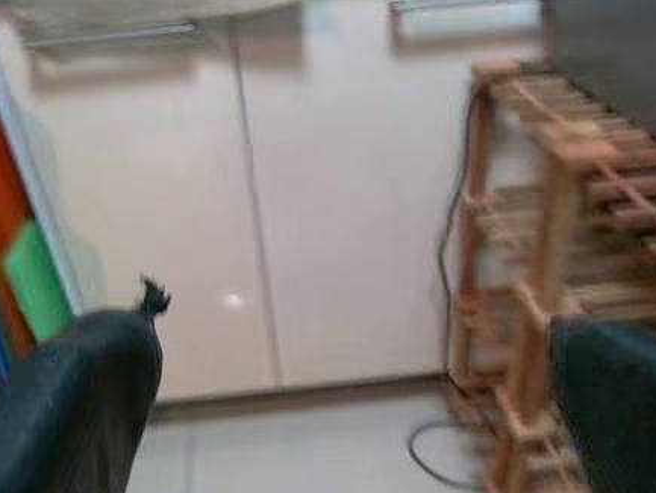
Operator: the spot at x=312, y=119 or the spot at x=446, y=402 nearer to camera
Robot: spot at x=312, y=119
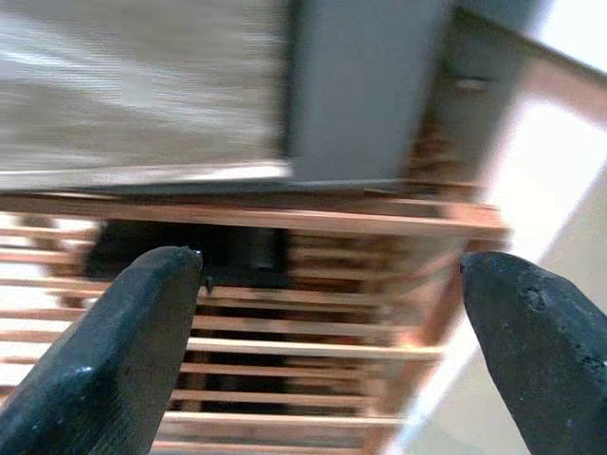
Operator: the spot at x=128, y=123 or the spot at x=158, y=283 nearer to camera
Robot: spot at x=158, y=283
